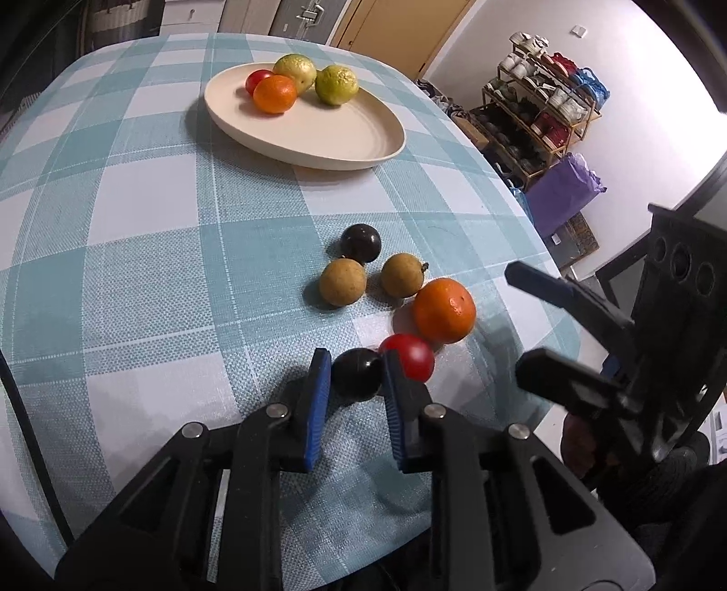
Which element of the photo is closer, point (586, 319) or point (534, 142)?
point (586, 319)

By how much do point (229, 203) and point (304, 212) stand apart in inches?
2.01

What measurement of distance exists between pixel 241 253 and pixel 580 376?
0.173m

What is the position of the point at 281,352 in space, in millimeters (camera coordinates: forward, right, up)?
(133, -38, -33)

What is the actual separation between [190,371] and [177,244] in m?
0.072

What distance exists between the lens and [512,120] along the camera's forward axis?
136.3 centimetres

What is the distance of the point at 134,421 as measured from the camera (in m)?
0.085

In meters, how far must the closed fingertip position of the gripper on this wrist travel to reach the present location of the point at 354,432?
0.040

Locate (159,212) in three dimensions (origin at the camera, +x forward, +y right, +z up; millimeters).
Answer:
(136, -121, 44)

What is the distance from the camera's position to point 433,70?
1.956 metres

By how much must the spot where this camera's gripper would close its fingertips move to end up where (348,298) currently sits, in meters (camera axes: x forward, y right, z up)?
(0.015, -0.004, 0.027)

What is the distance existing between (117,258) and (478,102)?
7.949 ft

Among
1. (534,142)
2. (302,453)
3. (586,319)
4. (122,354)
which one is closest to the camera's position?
(302,453)

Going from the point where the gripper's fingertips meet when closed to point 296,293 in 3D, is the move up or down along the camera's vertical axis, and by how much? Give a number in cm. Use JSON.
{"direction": "up", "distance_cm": 3.0}

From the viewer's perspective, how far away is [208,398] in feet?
0.352

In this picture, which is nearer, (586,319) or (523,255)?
(586,319)

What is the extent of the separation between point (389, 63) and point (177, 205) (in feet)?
8.412

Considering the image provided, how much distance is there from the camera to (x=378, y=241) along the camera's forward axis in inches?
6.67

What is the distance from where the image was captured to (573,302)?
148 mm

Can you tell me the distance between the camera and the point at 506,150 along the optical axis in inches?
53.83

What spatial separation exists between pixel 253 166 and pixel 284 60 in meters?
0.144

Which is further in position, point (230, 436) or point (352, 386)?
point (352, 386)

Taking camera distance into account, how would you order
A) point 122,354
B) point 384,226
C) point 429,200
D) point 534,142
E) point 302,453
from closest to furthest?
point 302,453, point 122,354, point 384,226, point 429,200, point 534,142

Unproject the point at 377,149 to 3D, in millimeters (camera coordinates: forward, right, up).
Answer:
(249, 20, 131)

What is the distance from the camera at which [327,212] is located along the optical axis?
0.625 feet

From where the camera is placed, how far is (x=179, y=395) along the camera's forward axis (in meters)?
0.101

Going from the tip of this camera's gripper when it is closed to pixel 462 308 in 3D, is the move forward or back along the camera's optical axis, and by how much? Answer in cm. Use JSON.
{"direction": "forward", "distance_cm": 2.4}
